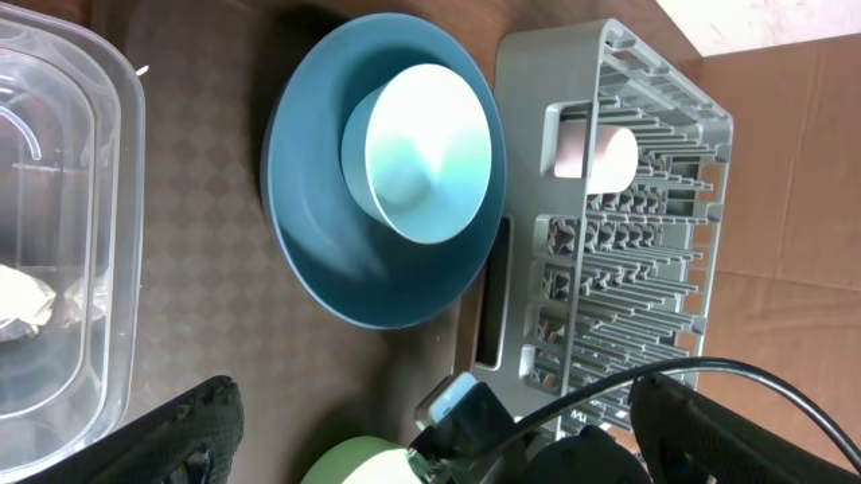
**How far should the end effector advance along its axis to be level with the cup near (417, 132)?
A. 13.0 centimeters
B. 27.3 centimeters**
B. 27.3 centimeters

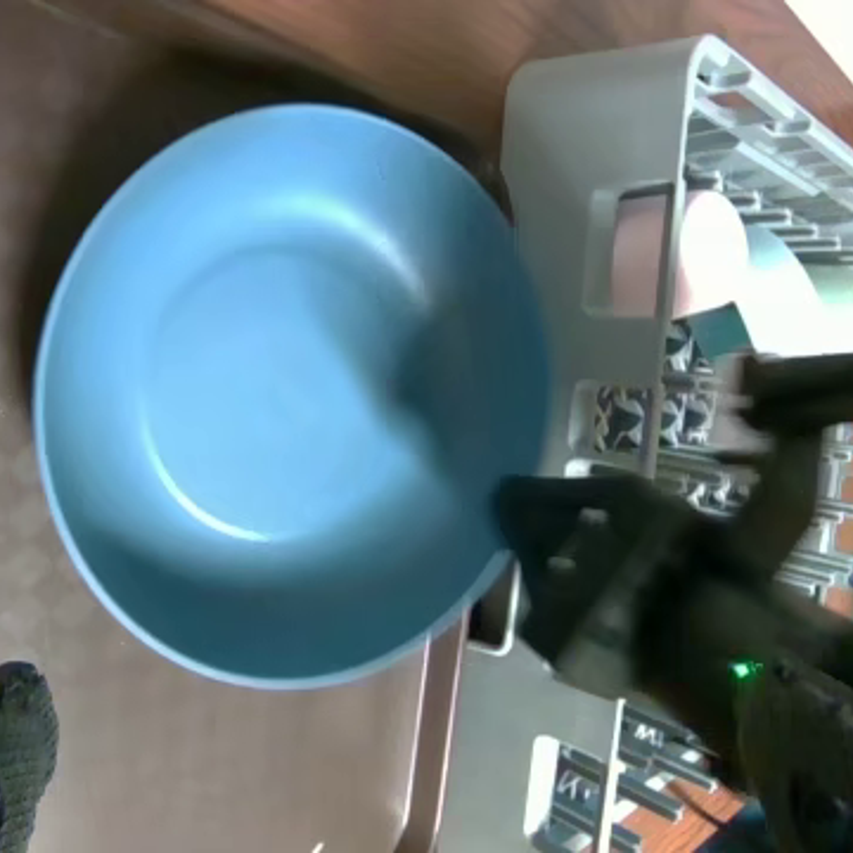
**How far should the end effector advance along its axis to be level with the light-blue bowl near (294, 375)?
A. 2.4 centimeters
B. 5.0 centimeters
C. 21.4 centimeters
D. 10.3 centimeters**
C. 21.4 centimeters

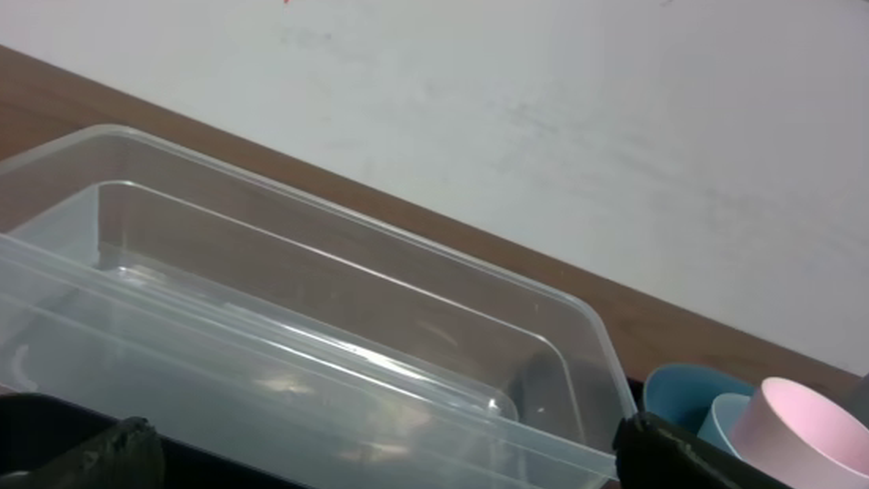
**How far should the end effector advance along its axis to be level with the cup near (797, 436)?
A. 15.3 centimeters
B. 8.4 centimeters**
A. 15.3 centimeters

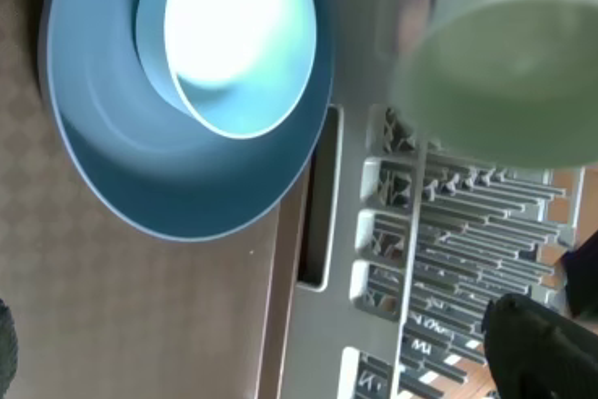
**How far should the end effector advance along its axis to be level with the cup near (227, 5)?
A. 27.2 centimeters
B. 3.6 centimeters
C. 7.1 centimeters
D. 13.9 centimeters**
A. 27.2 centimeters

